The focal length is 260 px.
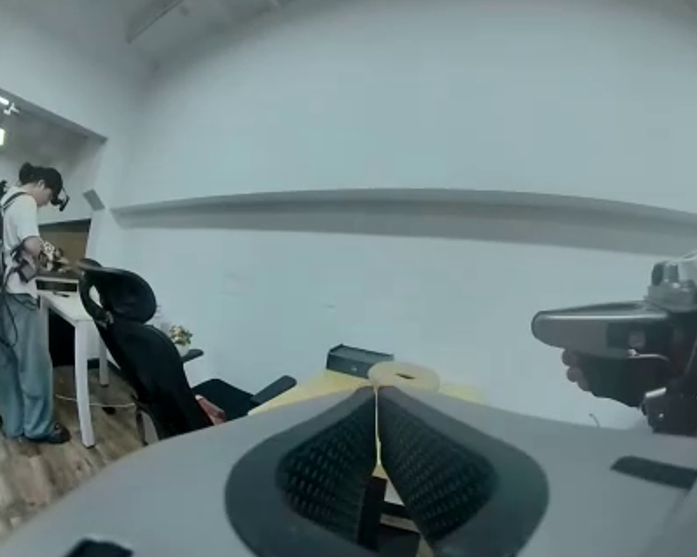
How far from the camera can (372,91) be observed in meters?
1.037

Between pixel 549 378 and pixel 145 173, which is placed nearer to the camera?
pixel 549 378

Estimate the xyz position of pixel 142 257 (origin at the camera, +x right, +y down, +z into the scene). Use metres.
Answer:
(-1.535, -0.139, 1.707)

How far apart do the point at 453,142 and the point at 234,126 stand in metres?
1.181

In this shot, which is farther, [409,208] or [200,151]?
[200,151]

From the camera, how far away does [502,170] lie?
821 millimetres

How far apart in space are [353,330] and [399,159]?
0.737 metres

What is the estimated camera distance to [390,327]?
1.080 meters

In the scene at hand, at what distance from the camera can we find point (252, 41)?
1.389 meters

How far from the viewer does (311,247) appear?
48.46 inches

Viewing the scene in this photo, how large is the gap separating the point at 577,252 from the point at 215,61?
2.513 m

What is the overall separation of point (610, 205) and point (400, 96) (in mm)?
967

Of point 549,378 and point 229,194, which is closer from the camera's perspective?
point 549,378

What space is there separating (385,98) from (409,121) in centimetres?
18.0

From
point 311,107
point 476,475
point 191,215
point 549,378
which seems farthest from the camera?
point 191,215

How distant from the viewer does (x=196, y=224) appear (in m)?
1.521

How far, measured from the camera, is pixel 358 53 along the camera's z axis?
1086 millimetres

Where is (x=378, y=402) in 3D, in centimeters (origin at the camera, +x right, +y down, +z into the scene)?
(1.2, 5.1, 10.2)

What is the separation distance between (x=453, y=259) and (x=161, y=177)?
6.073ft

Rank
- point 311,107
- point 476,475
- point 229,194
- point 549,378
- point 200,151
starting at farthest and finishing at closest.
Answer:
1. point 200,151
2. point 229,194
3. point 311,107
4. point 549,378
5. point 476,475

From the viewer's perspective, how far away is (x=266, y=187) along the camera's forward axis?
117.4cm

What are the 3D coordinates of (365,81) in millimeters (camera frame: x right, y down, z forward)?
(70, -930, 1056)

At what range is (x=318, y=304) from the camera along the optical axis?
3.929 ft
